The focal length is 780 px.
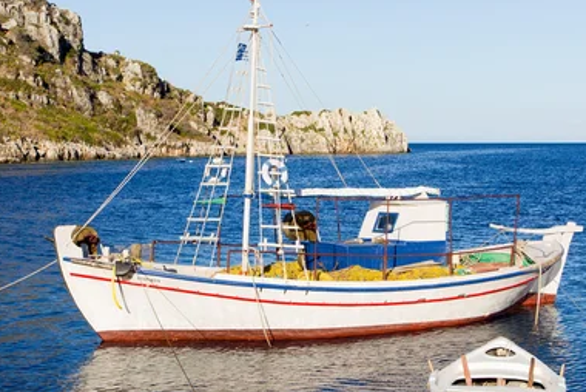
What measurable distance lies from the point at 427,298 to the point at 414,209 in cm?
591

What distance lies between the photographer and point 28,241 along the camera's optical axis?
196 ft

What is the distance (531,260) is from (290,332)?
1470cm

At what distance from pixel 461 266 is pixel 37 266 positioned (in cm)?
2716

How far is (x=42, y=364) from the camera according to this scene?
96.9 ft

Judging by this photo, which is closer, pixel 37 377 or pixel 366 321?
pixel 37 377

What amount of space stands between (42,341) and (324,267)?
513 inches

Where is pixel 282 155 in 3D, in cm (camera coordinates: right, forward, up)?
(-48, 3675, 193)

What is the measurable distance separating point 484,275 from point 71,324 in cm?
1926

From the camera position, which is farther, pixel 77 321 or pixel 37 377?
pixel 77 321

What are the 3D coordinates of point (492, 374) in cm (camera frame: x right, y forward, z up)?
(601, 2350, -537)

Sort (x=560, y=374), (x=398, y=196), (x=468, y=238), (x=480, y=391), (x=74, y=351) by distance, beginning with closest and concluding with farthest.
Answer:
(x=480, y=391) < (x=560, y=374) < (x=74, y=351) < (x=398, y=196) < (x=468, y=238)

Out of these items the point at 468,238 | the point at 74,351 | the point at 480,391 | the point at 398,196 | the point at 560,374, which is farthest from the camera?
the point at 468,238

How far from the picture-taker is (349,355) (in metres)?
31.5

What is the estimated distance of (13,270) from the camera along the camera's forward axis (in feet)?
156

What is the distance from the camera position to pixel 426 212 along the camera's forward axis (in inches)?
1538

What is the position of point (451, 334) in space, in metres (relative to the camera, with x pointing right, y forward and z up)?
(7.12, 35.18, -6.23)

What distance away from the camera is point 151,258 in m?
34.6

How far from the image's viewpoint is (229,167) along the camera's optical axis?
32.8 m

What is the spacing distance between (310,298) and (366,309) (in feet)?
8.60

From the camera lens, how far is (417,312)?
34669 mm

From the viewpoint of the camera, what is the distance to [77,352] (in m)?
31.3
